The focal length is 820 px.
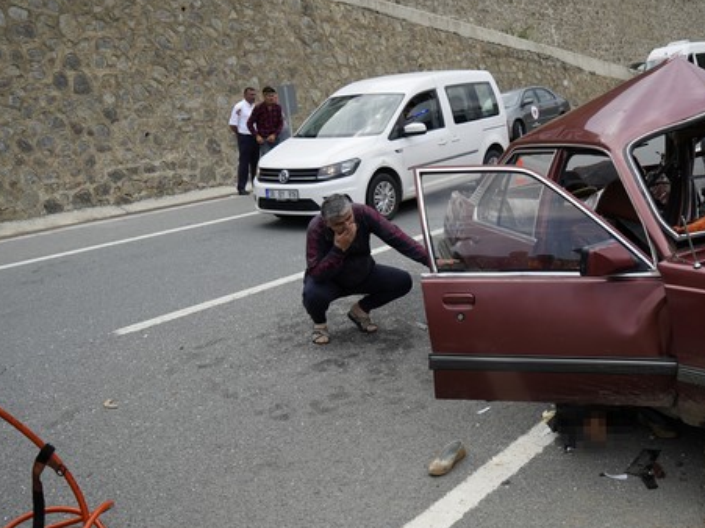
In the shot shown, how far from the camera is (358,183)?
34.8ft

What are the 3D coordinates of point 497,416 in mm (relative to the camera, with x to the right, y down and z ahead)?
(855, 897, 4770)

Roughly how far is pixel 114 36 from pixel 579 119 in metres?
12.6

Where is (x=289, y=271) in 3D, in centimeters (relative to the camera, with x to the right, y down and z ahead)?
(-63, 7, 855)

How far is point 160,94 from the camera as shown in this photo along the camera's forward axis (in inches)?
626

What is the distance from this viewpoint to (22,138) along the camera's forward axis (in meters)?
14.0

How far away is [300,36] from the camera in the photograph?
61.7 feet

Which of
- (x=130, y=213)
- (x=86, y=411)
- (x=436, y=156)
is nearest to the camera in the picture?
(x=86, y=411)

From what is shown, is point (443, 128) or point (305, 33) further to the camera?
point (305, 33)

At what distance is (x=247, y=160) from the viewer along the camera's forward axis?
14.7 metres

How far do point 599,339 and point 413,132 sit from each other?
25.4 ft

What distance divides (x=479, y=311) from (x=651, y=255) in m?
0.87

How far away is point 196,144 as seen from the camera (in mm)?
16270

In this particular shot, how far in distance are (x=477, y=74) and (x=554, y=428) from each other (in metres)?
9.35

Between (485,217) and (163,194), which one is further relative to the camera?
(163,194)

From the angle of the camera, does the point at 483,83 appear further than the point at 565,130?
Yes

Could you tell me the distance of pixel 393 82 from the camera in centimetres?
1201

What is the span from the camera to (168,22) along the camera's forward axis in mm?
16196

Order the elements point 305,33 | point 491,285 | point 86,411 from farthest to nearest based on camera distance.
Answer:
point 305,33 → point 86,411 → point 491,285

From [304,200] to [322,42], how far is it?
31.8 feet

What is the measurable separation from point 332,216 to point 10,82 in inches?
391

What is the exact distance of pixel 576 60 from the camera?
29.2m

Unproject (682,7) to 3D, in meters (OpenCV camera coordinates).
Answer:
(18.71, -14.62, 45.61)
